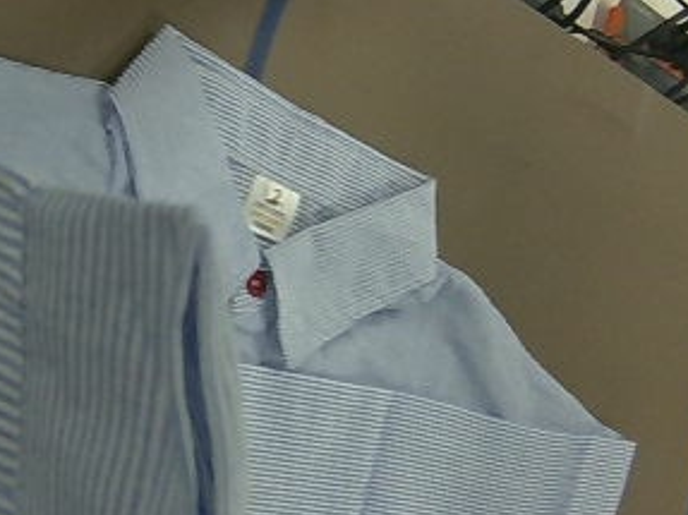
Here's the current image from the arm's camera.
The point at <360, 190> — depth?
Approximately 52.6 cm
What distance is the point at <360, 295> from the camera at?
Approximately 51.9 cm
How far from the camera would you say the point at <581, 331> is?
Approximately 63.9 cm
